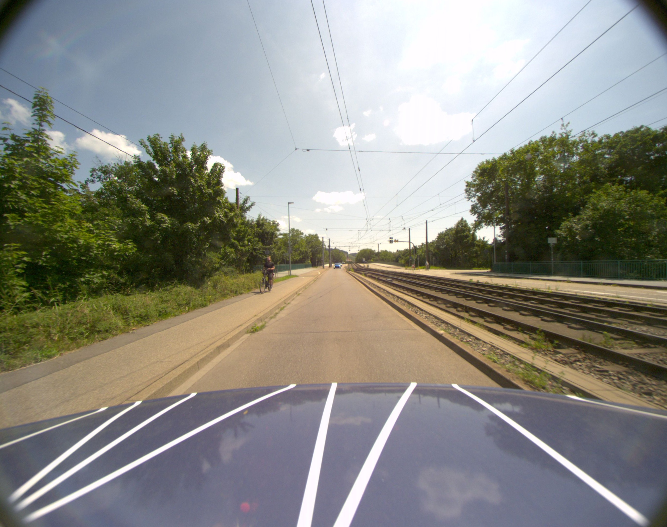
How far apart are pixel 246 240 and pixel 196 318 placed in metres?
21.4

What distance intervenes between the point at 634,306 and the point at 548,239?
23.1m

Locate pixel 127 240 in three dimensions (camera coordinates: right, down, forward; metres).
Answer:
(-7.43, -0.93, 8.40)

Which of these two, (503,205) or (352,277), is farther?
(503,205)

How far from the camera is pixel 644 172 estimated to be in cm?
2639

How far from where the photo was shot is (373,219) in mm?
30184

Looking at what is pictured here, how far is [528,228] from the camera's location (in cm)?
2613

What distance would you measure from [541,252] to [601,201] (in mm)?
9286

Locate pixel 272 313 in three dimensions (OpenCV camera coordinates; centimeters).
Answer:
(-205, 156, 771)

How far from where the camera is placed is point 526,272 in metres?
24.8

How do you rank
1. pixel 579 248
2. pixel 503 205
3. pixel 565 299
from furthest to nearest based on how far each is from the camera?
pixel 503 205, pixel 579 248, pixel 565 299

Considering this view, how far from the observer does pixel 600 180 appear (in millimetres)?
27421

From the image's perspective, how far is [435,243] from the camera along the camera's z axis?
6477 cm

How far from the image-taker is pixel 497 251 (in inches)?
1325

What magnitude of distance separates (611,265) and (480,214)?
16.8 m

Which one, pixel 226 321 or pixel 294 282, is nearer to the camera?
pixel 226 321

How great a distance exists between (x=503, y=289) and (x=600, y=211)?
52.8 ft

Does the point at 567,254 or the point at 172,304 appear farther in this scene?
the point at 567,254

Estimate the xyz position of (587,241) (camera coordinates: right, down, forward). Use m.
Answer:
(21.31, -2.05, 19.73)

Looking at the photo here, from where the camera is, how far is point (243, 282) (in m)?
11.8

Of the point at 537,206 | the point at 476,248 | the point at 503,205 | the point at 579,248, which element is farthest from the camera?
the point at 476,248

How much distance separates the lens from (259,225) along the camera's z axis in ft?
104

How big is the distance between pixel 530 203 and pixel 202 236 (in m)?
31.5
